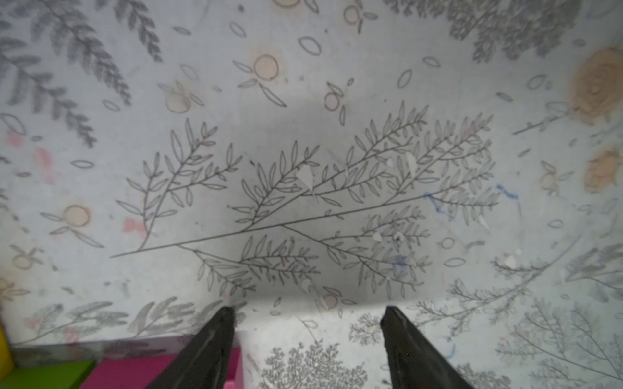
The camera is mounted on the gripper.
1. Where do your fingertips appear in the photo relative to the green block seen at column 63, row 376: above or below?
Above
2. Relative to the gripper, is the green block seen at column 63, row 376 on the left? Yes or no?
Yes
